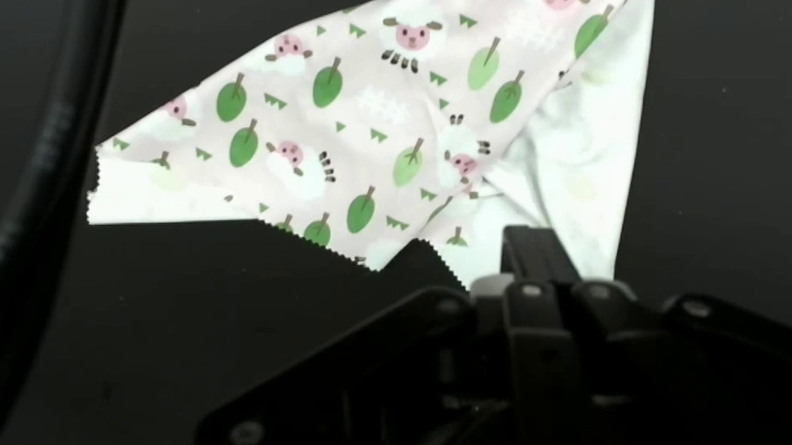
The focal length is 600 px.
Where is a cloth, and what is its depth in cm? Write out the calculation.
Location: (336, 140)
Edges: (355, 7), (476, 224)
Apparent span = sqrt((476 - 355)**2 + (224 - 7)**2) = 248 px
Actual span ~ 11.4 cm
Depth = focal length * actual span / apparent span = 600 * 11.4 / 248 = 27.6 cm
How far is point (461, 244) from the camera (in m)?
0.290
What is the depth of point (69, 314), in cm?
30.7
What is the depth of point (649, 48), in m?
0.268
